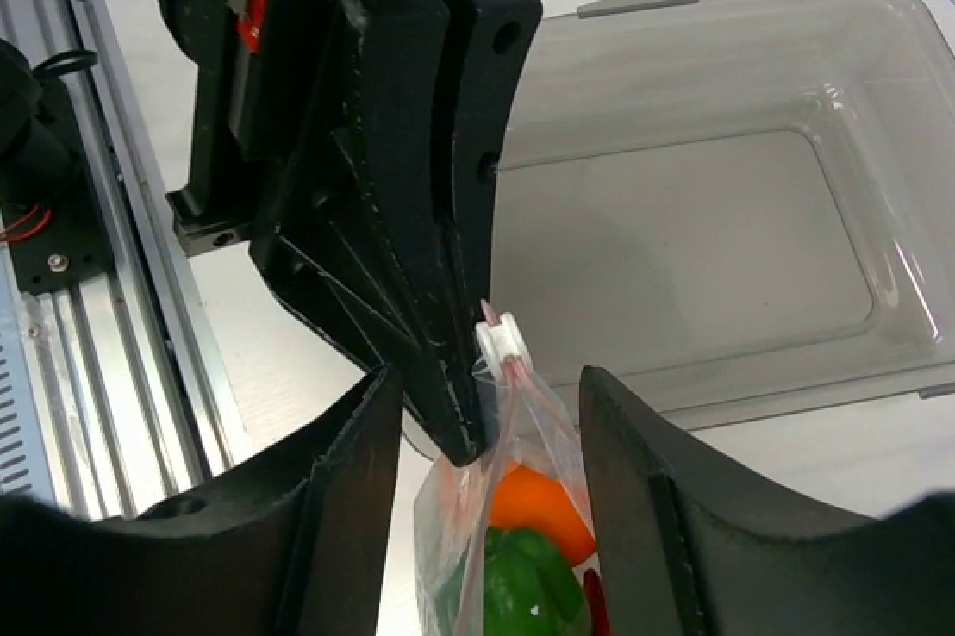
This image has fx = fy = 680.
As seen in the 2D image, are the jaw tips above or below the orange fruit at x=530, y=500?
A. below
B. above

B

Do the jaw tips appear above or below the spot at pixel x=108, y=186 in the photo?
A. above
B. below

B

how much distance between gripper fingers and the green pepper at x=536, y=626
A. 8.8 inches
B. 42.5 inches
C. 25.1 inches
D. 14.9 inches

A

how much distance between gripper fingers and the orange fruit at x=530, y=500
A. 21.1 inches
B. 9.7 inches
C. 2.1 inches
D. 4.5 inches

B

